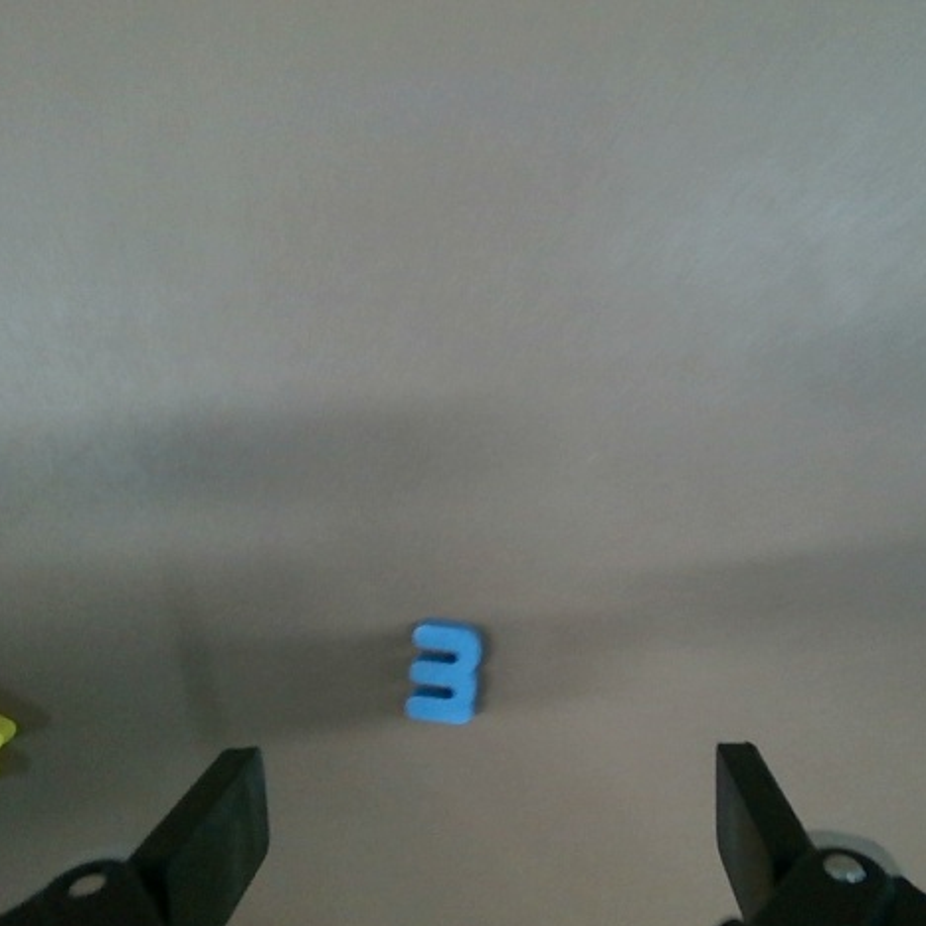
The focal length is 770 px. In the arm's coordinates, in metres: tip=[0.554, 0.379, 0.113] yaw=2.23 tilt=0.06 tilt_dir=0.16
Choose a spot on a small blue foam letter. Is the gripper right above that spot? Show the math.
Small blue foam letter: at (444, 673)
Where the gripper would land: (518, 594)
Offset right in the image ≈ -0.027 m
Offset up in the image ≈ -0.026 m
Image right, in the arm's axes = (cos(yaw), sin(yaw)) = (cos(2.23), sin(2.23)) = (-0.612, 0.790)
Image up, in the arm's axes = (-sin(yaw), cos(yaw)) = (-0.790, -0.612)
Move = offset right × image right + offset up × image up = -0.027 × (-0.612, 0.790) + (-0.026) × (-0.790, -0.612) = (0.037, -0.005) m
Goal = tip + move = (0.554, 0.379) + (0.037, -0.005) = (0.591, 0.374) m
Distance to move = √(0.037² + (-0.005)²) = 0.037 m
Lined up (within 0.02 m)? 0.037 ≥ 0.02, so no
